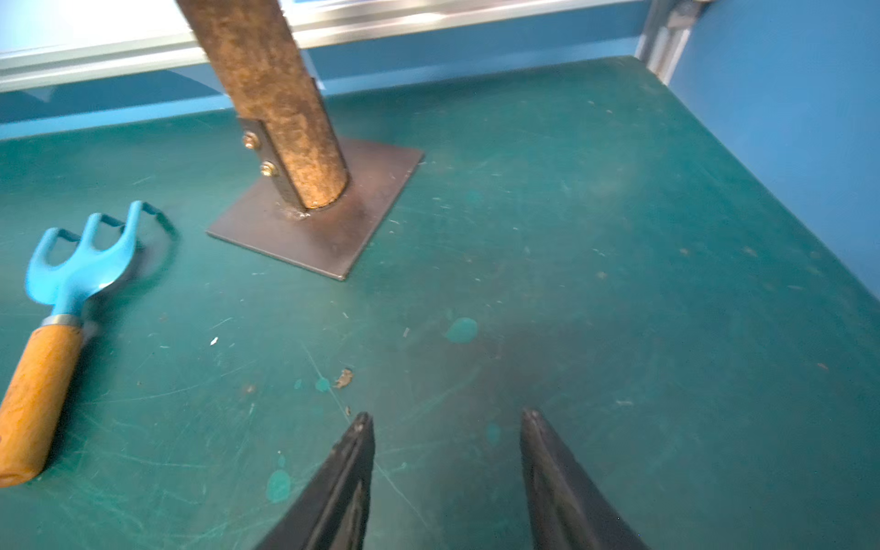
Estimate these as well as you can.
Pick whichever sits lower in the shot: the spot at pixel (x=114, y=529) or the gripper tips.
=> In the shot, the spot at pixel (x=114, y=529) appears lower than the gripper tips.
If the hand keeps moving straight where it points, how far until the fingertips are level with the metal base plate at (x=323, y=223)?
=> Roughly 0.172 m ahead of the tips.
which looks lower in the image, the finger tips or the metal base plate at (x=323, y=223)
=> In the image, the finger tips appear lower than the metal base plate at (x=323, y=223).
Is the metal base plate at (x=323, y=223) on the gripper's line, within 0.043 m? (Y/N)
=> N
